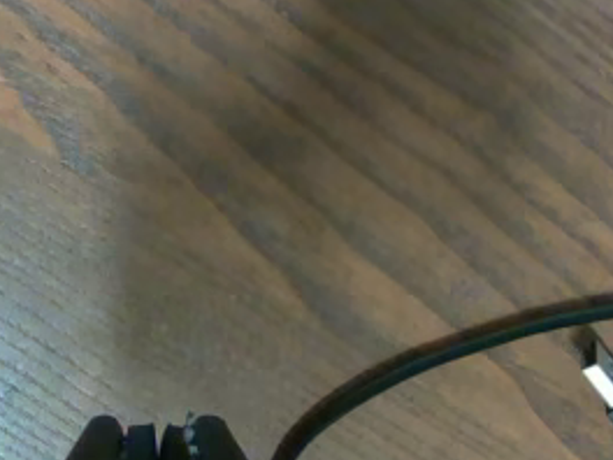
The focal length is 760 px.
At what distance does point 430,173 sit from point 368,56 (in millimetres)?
34

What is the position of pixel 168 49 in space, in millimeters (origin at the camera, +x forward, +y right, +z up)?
(184, -35, 45)

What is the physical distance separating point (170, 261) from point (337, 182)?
47mm

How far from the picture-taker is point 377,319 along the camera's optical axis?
0.651ft

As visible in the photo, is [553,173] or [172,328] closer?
[172,328]

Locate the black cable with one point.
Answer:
(458, 354)

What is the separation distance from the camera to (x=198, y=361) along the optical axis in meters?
0.186

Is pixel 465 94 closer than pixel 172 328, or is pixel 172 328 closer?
pixel 172 328

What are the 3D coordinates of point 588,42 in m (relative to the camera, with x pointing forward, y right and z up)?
(0.216, 0.073, 0.050)

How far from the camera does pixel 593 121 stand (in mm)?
216

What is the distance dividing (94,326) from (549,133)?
0.420ft

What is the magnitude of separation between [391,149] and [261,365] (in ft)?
0.210

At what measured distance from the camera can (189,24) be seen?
18.6 centimetres

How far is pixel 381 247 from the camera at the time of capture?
199 mm

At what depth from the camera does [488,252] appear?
0.207 metres

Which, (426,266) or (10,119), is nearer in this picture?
(10,119)

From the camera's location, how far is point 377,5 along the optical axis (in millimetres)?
199

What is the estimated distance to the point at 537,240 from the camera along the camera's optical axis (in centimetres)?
21.1
